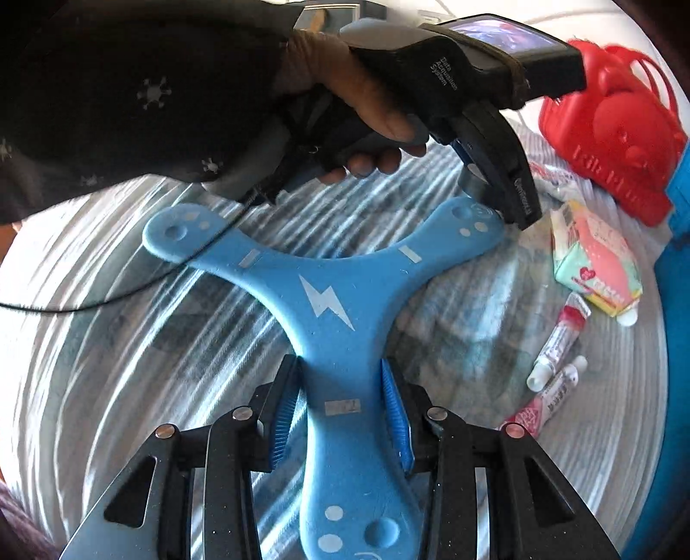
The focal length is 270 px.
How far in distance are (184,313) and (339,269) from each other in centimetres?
9.2

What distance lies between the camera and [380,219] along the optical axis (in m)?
0.171

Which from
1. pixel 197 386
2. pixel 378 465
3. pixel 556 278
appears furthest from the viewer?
pixel 556 278

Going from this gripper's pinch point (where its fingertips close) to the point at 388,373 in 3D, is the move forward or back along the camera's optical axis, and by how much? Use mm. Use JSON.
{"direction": "back", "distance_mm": 29}

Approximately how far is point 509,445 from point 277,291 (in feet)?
0.385

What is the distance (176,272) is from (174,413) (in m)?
0.088

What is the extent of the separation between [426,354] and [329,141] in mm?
114

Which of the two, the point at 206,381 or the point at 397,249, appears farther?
the point at 397,249

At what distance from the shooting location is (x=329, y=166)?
0.128 metres

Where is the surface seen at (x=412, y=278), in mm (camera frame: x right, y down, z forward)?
(39, -8, 139)

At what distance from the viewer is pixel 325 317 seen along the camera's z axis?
123 millimetres

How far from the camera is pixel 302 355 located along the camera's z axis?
0.112 meters

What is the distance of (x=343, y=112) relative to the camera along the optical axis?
3.93 inches

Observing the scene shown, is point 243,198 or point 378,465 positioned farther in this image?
point 243,198

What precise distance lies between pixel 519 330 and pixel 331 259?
11.3cm

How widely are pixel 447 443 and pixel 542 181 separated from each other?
0.875ft

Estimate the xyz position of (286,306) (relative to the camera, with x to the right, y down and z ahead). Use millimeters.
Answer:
(-26, 6, 125)

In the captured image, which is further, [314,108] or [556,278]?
[556,278]

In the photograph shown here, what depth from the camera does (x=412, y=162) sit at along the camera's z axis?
208mm

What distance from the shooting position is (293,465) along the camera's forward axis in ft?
0.319

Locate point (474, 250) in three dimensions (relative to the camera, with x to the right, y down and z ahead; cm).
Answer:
(8.2, -2.7, 14.7)

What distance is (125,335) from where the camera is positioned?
0.402 feet

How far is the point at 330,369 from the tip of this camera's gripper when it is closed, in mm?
21

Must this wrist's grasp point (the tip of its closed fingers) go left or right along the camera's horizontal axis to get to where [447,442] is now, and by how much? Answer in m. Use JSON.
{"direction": "right", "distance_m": 0.028}

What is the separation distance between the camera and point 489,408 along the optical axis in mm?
103

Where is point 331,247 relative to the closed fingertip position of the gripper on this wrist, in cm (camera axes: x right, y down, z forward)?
(-0.6, -6.4, 3.0)

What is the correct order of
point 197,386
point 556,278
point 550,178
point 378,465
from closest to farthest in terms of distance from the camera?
point 378,465 → point 197,386 → point 556,278 → point 550,178
